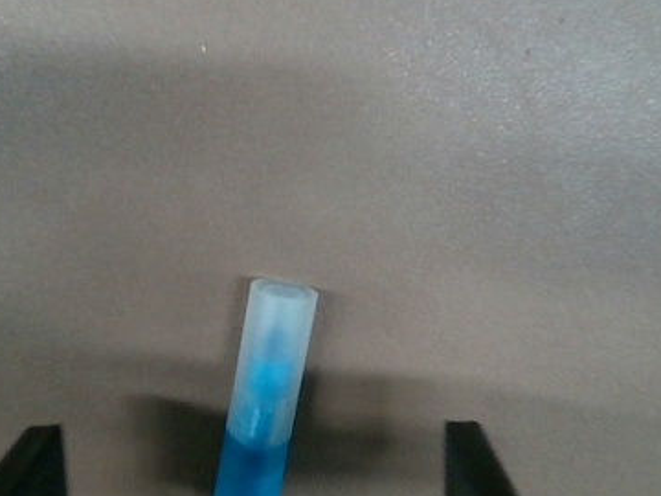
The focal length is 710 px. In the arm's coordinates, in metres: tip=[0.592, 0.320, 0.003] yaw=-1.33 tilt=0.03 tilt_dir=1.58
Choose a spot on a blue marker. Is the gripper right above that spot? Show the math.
Blue marker: at (257, 458)
Spot straight below the gripper: (255, 441)
Gap right in the image ~ 0.001 m
Gap up in the image ~ -0.001 m
Image right, in the arm's axes = (cos(yaw), sin(yaw)) = (cos(-1.33), sin(-1.33)) = (0.238, -0.971)
Image up, in the arm's axes = (-sin(yaw), cos(yaw)) = (0.971, 0.238)
Move = gap right * image right + gap up * image up = 0.001 * (0.238, -0.971) + (-0.001) * (0.971, 0.238) = (-0.001, -0.001) m
Target = tip + move = (0.592, 0.320) + (-0.001, -0.001) = (0.591, 0.319) m
Length of the move = sqrt((-0.001)**2 + (-0.001)**2) = 0.001 m
Lined up (within 0.02 m)? 0.001 < 0.02, so yes
